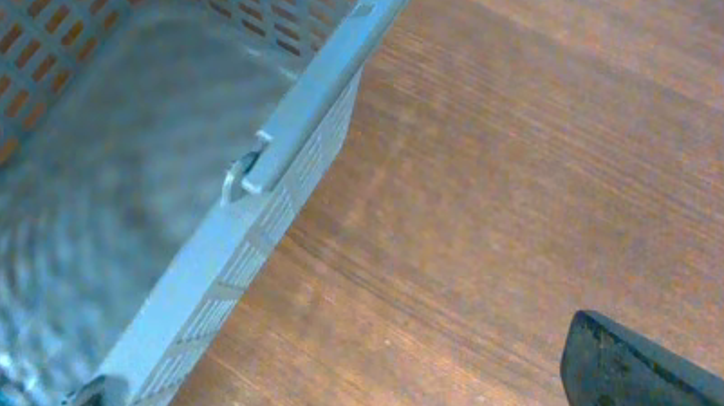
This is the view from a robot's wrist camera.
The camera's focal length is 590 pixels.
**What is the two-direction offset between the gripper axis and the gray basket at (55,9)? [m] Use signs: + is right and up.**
[-0.178, -0.038]

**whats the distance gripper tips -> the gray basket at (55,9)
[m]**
0.429

